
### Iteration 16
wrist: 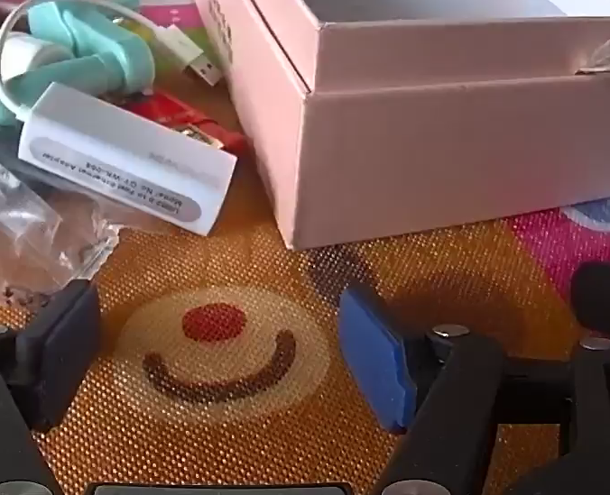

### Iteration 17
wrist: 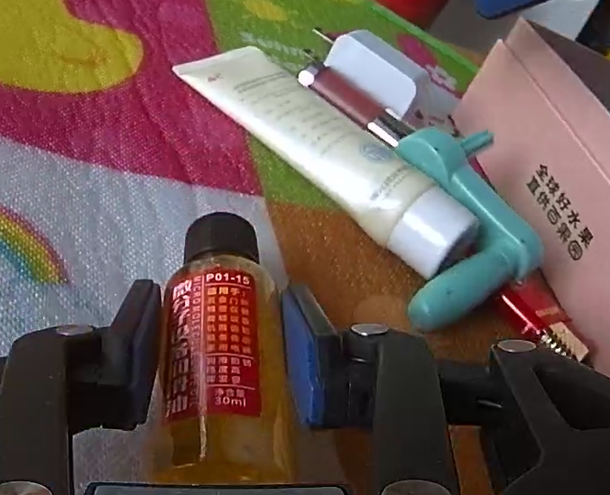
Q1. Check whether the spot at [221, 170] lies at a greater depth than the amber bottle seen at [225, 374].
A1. Yes

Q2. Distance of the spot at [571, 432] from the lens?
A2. Around 7.4 cm.

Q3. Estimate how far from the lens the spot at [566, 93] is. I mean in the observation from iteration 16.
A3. Maybe 18.1 cm.

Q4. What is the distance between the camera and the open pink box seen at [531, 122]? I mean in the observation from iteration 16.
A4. About 18.4 cm.

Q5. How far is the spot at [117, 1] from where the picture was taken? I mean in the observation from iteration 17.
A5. 28.8 cm, roughly.

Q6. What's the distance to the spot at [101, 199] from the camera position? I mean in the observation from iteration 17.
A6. I'd say 19.3 cm.

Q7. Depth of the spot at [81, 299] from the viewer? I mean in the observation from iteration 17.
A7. 16.4 cm.

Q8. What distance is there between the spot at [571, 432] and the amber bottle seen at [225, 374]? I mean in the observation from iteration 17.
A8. Somewhere around 7.4 cm.

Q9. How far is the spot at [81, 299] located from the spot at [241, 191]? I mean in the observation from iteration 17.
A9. Estimated: 8.0 cm.

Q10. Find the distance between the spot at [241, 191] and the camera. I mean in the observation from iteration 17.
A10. Depth: 22.9 cm.

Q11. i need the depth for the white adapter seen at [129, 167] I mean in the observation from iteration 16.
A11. Approximately 17.7 cm.

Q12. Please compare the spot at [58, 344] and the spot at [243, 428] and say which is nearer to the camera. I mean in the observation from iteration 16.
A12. The spot at [58, 344], by the look of it.

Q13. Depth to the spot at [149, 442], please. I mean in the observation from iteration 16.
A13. It's about 14.4 cm away.

